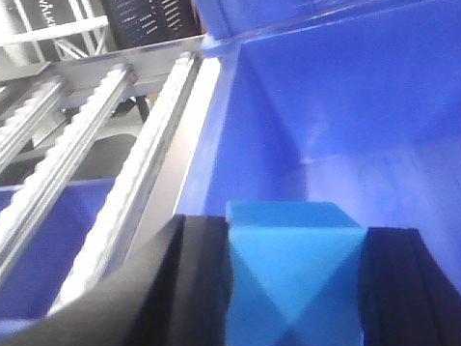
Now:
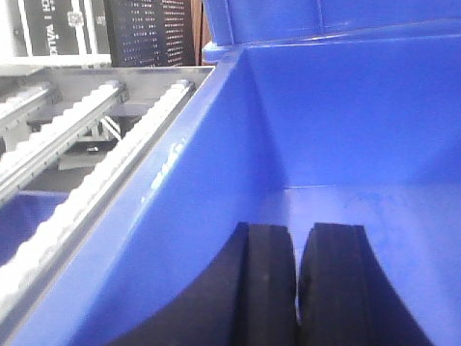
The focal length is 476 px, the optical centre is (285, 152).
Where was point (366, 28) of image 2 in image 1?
[356, 0]
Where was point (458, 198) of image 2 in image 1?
out of view
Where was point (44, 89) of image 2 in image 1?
[57, 83]
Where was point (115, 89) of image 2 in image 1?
[123, 72]
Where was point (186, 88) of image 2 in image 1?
[190, 61]
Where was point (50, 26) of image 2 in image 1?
out of view
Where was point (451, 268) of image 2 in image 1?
out of view
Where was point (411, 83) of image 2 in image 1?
[406, 49]
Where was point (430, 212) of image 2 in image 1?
[438, 170]
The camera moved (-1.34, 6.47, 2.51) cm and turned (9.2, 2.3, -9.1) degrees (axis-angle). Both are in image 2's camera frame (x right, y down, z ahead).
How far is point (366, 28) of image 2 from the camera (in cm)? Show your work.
Match in image 1: (356, 0)
Lens distortion: small
With the camera's turn undone = (356, 0) rotated by (-9.2, -2.3, 9.1) degrees = (351, 92)
Disparity in y = 92 - 28 = 64 px
Pixels from centre = 92 - 152 = -60 px
Depth = (focal length * move down - pixels from centre * move ahead) / disparity = (476 * 6.47 - (-60) * 2.51) / 64 = (3079.72 - (-150.6)) / 64 = 3230.32 / 64 = 50.5 cm
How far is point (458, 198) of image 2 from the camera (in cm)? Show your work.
Match in image 1: out of view, so can't triangulate
Estimated depth ≈ 49.9 cm
